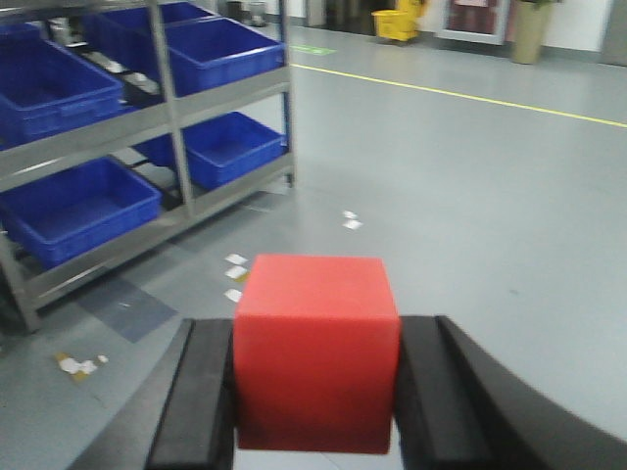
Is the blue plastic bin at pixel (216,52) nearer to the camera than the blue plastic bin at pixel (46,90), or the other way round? the blue plastic bin at pixel (46,90)
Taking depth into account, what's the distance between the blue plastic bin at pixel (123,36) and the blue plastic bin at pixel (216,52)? approx. 37.1 centimeters
